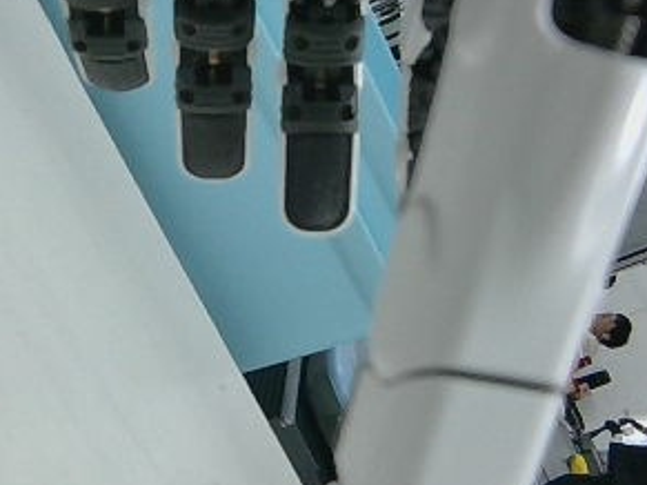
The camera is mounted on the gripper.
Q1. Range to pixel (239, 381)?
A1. Maybe 0.504 meters.

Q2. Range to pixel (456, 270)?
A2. Maybe 0.082 meters.

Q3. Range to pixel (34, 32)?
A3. Maybe 0.433 meters.

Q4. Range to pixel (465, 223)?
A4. Maybe 0.081 meters.

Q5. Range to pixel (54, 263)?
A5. Maybe 0.368 meters.

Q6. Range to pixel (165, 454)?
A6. Maybe 0.394 meters.

